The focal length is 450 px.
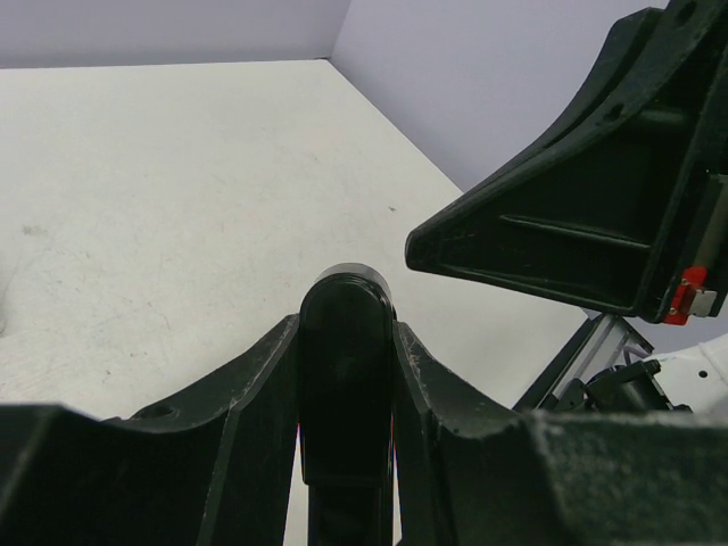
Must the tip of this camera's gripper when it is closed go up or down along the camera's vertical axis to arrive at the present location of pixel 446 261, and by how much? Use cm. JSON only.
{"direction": "up", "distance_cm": 2.3}

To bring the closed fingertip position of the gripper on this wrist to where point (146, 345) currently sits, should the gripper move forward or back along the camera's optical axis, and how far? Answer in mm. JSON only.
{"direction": "forward", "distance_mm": 259}

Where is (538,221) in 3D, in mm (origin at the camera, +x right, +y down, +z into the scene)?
(61, -20, 154)

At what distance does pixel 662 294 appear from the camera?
0.144 m

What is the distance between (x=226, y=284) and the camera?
483mm

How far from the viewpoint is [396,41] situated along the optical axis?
829mm

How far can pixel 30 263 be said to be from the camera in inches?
16.17

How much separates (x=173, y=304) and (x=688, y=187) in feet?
1.397

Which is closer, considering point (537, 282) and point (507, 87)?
point (537, 282)

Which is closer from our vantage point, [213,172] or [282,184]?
[213,172]

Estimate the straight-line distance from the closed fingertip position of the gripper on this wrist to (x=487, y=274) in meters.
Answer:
0.055

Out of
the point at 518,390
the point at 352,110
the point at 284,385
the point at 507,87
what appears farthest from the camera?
the point at 352,110

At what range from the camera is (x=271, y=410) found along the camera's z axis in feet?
0.245

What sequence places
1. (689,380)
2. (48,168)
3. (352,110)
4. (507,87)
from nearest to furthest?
(689,380) < (48,168) < (507,87) < (352,110)

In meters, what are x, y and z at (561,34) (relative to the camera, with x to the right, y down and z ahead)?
(0.294, -0.358, 0.651)

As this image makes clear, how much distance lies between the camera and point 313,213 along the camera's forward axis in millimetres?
608

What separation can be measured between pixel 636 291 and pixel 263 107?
2.225 ft

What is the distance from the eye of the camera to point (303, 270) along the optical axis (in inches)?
21.25

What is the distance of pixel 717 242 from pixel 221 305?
0.418m

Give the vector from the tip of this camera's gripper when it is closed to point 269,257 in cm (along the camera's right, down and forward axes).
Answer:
(-10.5, -4.1, 38.1)

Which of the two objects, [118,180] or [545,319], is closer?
[118,180]

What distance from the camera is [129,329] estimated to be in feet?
1.350

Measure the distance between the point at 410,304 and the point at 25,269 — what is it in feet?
1.347

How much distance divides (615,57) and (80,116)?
596mm

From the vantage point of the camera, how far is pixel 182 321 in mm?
437

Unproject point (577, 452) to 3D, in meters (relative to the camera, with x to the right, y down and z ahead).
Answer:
(0.016, 0.013, 0.032)

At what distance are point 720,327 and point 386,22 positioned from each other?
75.4 centimetres
